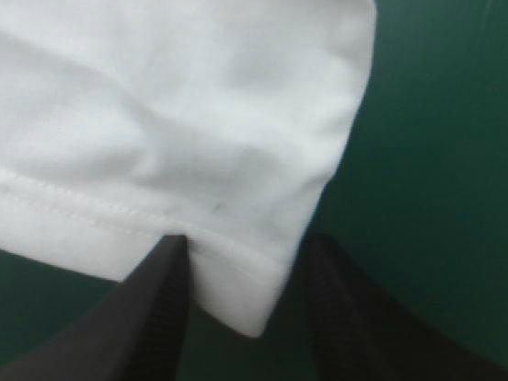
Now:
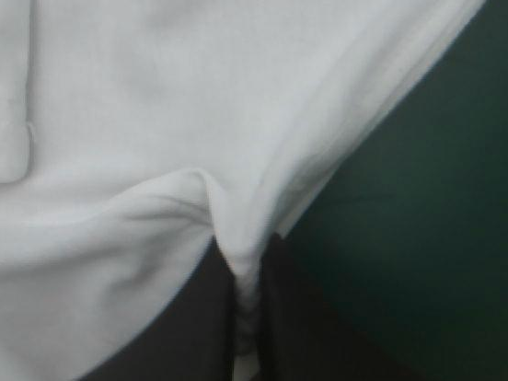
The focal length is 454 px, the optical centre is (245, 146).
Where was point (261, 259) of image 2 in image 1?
on the gripper
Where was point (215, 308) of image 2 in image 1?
on the gripper
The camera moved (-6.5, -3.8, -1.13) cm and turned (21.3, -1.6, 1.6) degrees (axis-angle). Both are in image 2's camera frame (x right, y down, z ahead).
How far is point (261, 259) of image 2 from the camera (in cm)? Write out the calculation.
In image 1: it moves with the camera, so can't triangulate
Depth ≈ 10.1 cm
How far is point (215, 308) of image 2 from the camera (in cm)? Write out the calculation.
In image 1: it moves with the camera, so can't triangulate
Depth ≈ 8.1 cm
